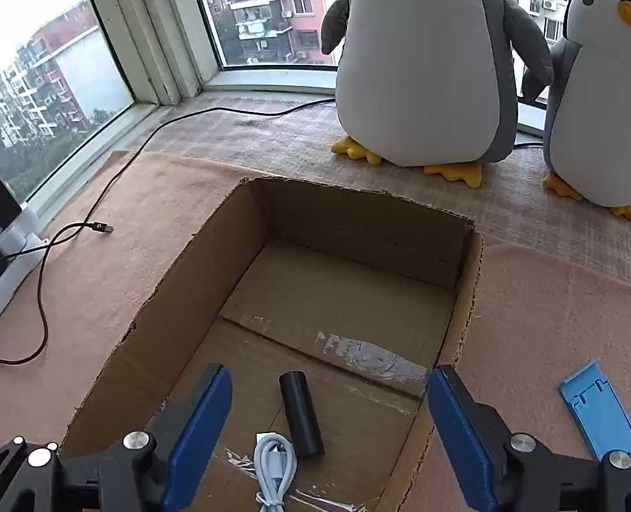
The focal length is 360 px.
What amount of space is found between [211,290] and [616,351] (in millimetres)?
290

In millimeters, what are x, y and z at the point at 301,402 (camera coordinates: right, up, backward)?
(-8, -82, -189)

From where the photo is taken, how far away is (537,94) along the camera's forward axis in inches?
9.68

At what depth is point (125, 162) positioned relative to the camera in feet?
1.457

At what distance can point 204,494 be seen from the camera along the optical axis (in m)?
0.171

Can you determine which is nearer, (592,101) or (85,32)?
(592,101)

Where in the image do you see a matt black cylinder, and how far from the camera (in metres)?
(301, 421), 0.181 metres

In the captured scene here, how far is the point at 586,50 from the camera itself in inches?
7.18

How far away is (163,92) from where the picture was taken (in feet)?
1.680

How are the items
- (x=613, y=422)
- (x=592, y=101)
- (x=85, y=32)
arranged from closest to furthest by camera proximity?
(x=613, y=422) < (x=592, y=101) < (x=85, y=32)

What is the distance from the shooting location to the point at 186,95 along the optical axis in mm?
531

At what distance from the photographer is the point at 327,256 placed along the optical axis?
0.266 metres

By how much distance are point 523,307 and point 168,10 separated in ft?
1.920

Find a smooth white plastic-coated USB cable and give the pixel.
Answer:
[273,498]

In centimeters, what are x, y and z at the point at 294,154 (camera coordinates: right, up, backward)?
(-2.3, 10.8, -37.1)

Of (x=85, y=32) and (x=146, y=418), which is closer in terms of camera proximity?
(x=146, y=418)

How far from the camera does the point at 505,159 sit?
31.7 cm

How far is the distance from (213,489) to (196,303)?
0.121m

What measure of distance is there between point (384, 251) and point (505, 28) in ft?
0.689
